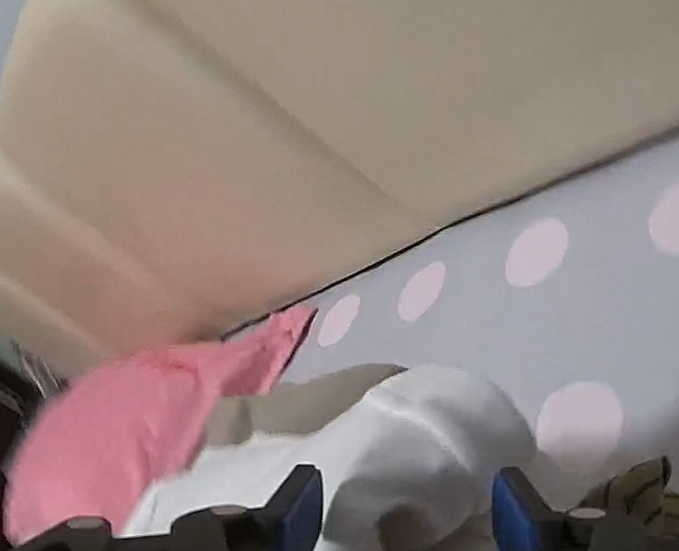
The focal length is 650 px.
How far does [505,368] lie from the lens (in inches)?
17.88

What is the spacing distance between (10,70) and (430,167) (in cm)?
51.2

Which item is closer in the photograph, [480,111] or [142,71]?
[480,111]

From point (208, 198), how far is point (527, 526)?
686mm

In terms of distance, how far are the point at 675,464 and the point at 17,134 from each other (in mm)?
834

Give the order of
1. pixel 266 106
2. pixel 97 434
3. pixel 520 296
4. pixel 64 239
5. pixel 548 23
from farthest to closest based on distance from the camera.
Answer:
pixel 64 239 > pixel 97 434 > pixel 266 106 > pixel 520 296 > pixel 548 23

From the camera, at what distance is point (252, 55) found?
53.8 centimetres

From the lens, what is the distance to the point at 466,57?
0.461 m

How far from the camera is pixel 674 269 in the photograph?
38.1 centimetres

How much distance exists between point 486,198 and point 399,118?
0.110 metres

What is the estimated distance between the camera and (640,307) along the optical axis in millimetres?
387

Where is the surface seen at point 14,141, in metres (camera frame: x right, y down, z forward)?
(-0.448, -0.188, 0.807)

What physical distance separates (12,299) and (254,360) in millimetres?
889

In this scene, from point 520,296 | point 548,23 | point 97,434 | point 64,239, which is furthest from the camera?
point 64,239

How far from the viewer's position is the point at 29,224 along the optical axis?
3.306ft

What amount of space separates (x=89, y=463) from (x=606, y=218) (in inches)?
27.21

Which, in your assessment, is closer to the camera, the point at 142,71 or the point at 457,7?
the point at 457,7

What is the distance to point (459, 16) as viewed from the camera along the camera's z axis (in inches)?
17.00

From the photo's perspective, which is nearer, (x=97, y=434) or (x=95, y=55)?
(x=95, y=55)

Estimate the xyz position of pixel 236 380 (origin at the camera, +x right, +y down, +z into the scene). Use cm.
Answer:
(-11.6, 11.5, 71.7)

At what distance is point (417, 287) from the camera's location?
24.06 inches

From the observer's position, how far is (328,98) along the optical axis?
548 millimetres

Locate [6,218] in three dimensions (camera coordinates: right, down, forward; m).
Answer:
(-0.578, -0.106, 1.024)
